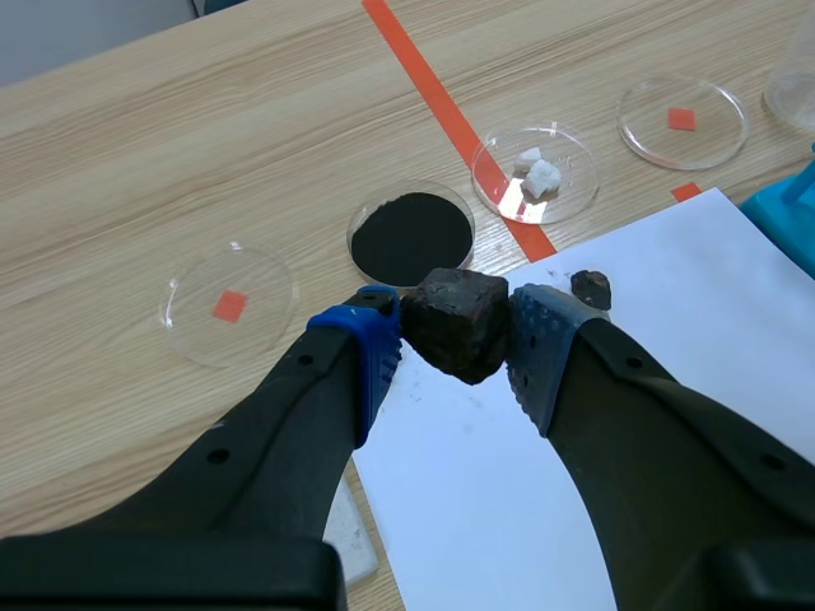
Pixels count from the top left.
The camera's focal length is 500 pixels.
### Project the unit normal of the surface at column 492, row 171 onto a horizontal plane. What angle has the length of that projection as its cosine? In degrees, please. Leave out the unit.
89

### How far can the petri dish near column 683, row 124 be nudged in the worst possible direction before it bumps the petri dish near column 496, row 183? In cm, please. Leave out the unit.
2.9

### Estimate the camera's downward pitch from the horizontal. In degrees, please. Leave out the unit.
63

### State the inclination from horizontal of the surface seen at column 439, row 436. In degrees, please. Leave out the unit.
0

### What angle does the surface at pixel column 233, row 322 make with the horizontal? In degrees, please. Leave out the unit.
0

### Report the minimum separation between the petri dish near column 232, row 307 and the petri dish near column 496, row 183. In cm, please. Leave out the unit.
14.4

